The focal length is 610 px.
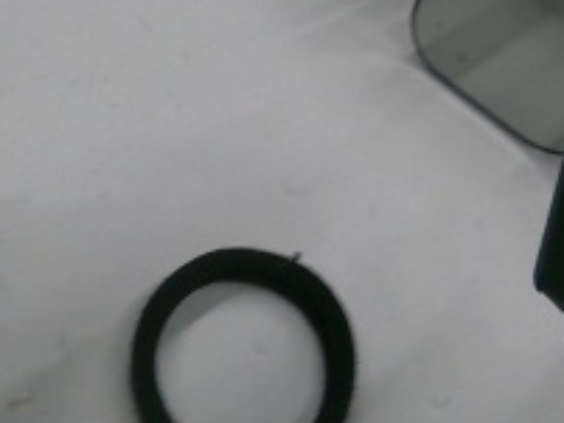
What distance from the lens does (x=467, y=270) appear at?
0.144 metres

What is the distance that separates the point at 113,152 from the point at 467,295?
8.7cm

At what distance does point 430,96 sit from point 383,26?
29 mm

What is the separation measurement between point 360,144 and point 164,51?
58 millimetres

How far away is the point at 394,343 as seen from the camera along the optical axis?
0.130 meters

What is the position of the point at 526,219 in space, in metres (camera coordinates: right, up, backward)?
(0.059, -0.002, -0.157)

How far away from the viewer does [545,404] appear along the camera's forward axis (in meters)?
0.130

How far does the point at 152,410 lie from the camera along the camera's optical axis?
10.6cm

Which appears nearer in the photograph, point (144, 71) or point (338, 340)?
point (338, 340)

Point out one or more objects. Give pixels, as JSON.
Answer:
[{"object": "black ring", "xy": [248, 385]}]

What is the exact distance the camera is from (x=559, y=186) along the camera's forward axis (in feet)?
0.283

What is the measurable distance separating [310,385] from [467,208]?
0.205 ft

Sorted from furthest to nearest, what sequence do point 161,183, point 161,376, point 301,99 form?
point 301,99, point 161,183, point 161,376

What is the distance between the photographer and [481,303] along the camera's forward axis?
14.1 cm

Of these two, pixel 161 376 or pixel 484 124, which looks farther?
pixel 484 124

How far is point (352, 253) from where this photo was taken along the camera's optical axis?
14.0 centimetres

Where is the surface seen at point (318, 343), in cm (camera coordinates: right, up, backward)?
(0.7, -2.7, -12.5)

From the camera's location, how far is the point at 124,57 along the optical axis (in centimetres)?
15.8
